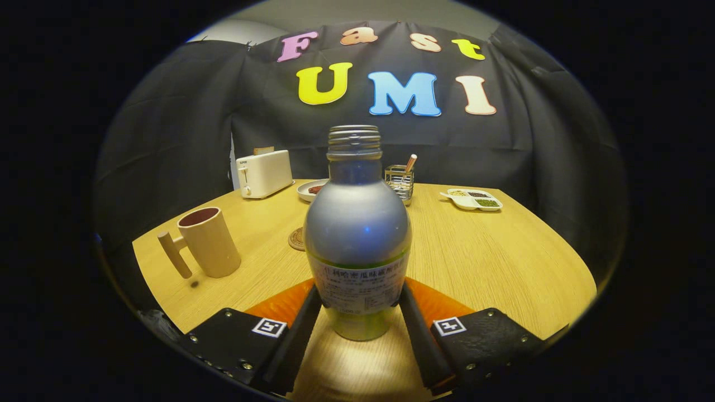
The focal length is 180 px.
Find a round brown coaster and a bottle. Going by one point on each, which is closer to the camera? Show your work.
Round brown coaster: pixel (296, 243), depth ≈ 30.0 cm
Bottle: pixel (356, 226), depth ≈ 8.0 cm
Depths: 8.0 < 30.0
Answer: bottle
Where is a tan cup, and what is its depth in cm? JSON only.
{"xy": [207, 239], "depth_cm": 18.6}
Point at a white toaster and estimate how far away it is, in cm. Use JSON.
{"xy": [264, 172], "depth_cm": 55.2}
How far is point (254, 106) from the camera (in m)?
0.81
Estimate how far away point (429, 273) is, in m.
0.22
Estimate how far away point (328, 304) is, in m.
0.11
